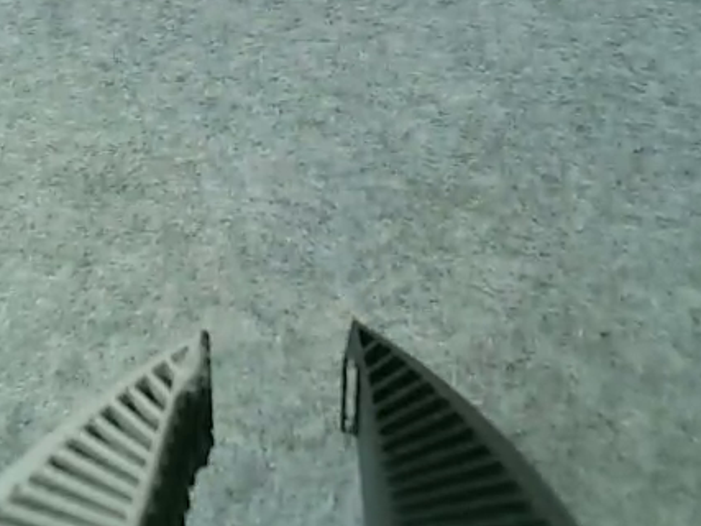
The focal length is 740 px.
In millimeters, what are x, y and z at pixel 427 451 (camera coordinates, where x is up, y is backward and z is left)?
(-26, -105, -11)

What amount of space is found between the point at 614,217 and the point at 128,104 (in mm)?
193

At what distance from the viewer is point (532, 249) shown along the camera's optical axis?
26.2cm

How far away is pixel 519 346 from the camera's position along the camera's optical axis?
23.9cm

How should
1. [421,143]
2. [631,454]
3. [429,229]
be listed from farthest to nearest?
[421,143] → [429,229] → [631,454]

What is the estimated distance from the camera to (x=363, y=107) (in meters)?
0.300

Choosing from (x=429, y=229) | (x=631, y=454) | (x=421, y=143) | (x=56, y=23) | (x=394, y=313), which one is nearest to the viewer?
(x=631, y=454)

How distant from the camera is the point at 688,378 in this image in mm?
235

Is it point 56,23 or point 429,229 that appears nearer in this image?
point 429,229

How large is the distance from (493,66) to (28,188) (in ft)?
0.643

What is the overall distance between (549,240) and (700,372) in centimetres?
6.1

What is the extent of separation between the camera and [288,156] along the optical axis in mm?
283

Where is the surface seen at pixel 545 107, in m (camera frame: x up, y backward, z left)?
(0.063, -0.304, -0.078)

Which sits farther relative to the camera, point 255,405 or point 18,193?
point 18,193

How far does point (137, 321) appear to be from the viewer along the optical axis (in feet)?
0.781

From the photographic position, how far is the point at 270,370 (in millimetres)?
230

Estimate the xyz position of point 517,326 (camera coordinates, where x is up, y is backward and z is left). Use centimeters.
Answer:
(-2.0, -24.3, -5.3)

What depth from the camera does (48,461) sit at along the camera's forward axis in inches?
3.70

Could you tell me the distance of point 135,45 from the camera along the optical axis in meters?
0.320

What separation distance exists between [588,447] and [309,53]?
19.4 cm

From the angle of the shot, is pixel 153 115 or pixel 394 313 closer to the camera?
pixel 394 313

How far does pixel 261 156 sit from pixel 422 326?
9.3 centimetres

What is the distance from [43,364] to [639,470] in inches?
7.00
